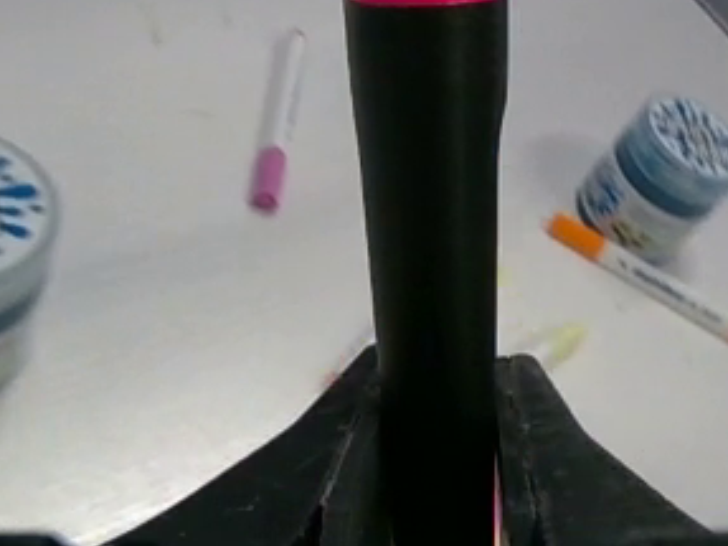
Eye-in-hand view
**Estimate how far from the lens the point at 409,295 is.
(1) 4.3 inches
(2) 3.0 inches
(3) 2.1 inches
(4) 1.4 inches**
1

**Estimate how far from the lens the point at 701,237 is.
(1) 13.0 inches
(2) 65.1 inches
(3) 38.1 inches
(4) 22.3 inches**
4

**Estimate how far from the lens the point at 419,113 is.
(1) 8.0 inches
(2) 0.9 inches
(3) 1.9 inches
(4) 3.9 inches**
4

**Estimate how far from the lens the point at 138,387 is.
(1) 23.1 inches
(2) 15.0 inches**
2

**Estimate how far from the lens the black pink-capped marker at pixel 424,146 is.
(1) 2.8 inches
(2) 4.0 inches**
2

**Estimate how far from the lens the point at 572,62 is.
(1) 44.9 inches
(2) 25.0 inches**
2

